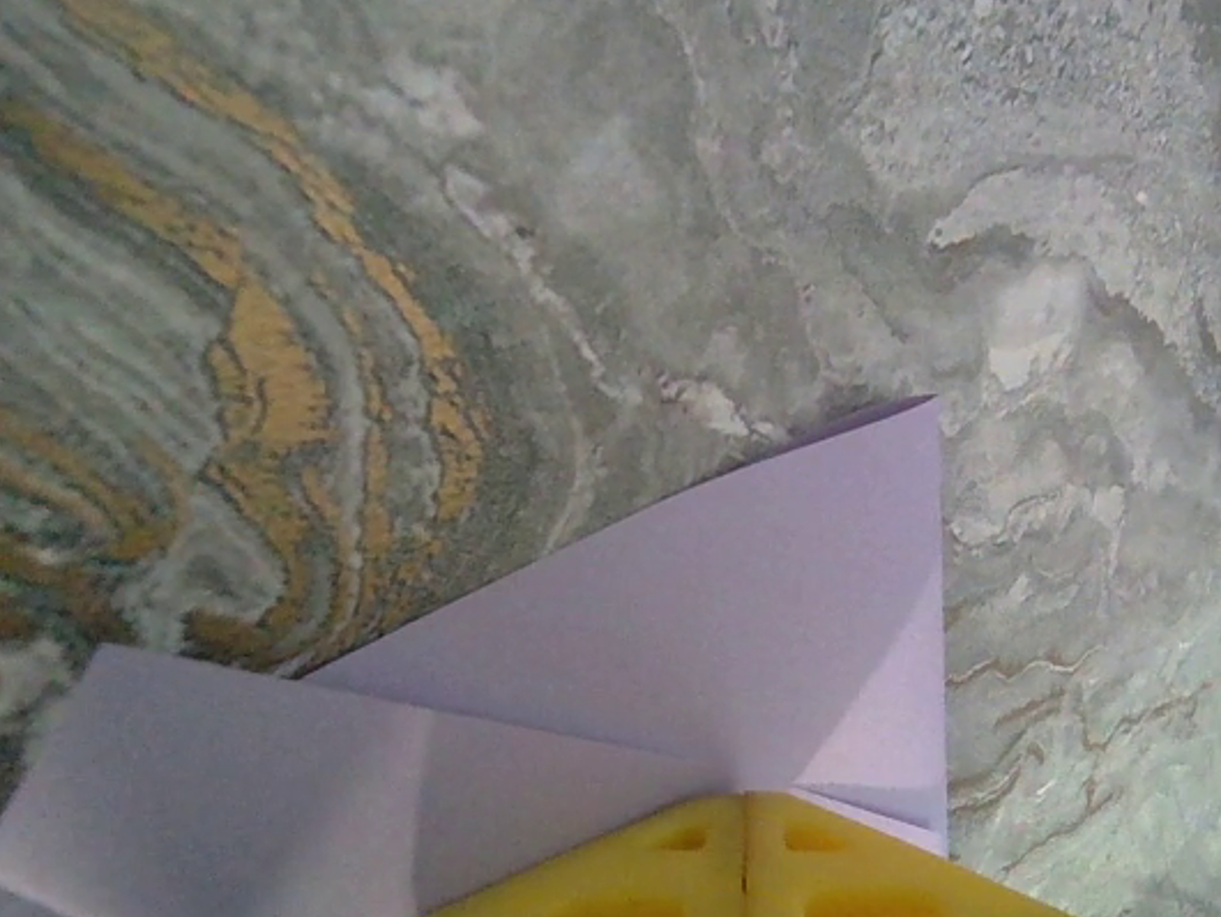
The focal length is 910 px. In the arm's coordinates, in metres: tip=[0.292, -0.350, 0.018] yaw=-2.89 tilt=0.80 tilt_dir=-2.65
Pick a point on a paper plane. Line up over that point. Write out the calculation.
Paper plane: pixel (669, 620)
Spot straight below the gripper: (723, 836)
Gap right in the picture: about -0.009 m
Gap up in the picture: about 0.028 m
Picture right, in the arm's axes = (cos(yaw), sin(yaw)) = (cos(-2.89), sin(-2.89)) = (-0.969, -0.249)
Picture up, in the arm's axes = (-sin(yaw), cos(yaw)) = (0.249, -0.969)
Move = gap right * picture right + gap up * picture up = -0.009 * (-0.969, -0.249) + 0.028 * (0.249, -0.969) = (0.016, -0.025) m
Goal = tip + move = (0.292, -0.350) + (0.016, -0.025) = (0.308, -0.375) m
Distance to move = sqrt(0.016^2 + (-0.025)^2) = 0.030 m
Already lined up (within 0.02 m)? 0.030 >= 0.02, so no
